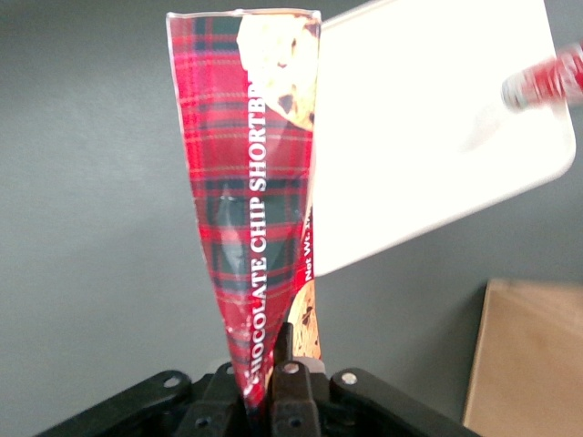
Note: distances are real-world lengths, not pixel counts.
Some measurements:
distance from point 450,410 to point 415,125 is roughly 39.6 cm
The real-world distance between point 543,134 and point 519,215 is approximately 10.4 cm.
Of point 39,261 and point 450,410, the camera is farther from point 450,410.
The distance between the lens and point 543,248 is 46.1 cm.
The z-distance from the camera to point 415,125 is 42.4 cm.
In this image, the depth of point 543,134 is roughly 43.7 cm.
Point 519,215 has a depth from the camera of 45.1 cm.
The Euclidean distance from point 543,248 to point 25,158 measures 64.7 cm.
